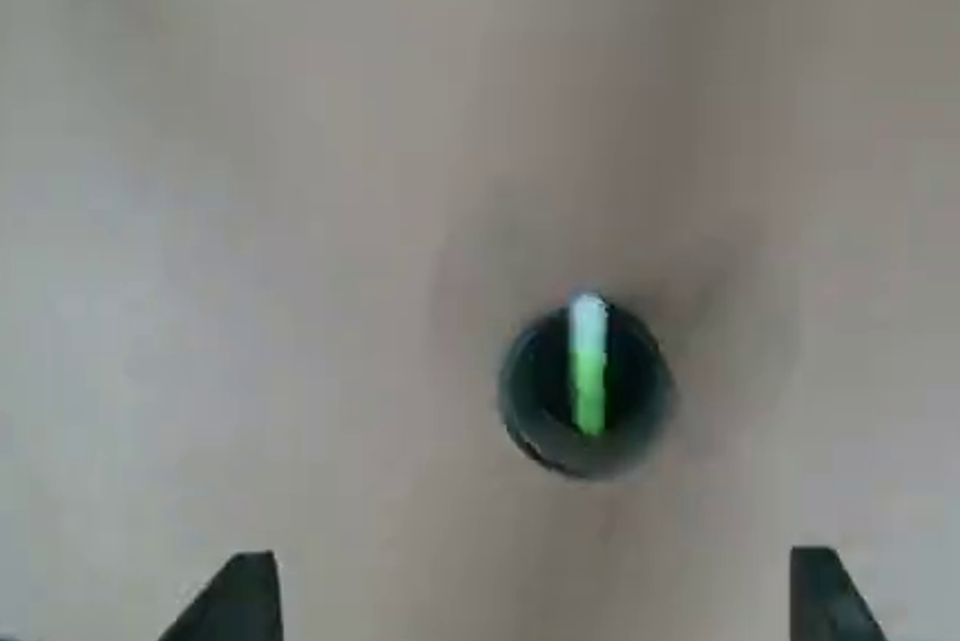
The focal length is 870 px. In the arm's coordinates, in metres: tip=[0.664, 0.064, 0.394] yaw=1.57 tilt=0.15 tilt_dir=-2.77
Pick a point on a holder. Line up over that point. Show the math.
Holder: pixel (635, 389)
Spot straight below the gripper: (612, 360)
Gap right in the image ≈ 0.014 m
Gap up in the image ≈ -0.016 m
Image right, in the arm's axes = (cos(yaw), sin(yaw)) = (cos(1.57), sin(1.57)) = (0.001, 1.000)
Image up, in the arm's axes = (-sin(yaw), cos(yaw)) = (-1.000, 0.001)
Move = gap right * image right + gap up * image up = 0.014 * (0.001, 1.000) + (-0.016) * (-1.000, 0.001) = (0.016, 0.014) m
New position = tip + move = (0.664, 0.064) + (0.016, 0.014) = (0.680, 0.078) m
Length of the move = sqrt(0.016^2 + 0.014^2) = 0.021 m
Lined up before moving (within 0.02 m)? 0.021 >= 0.02, so no
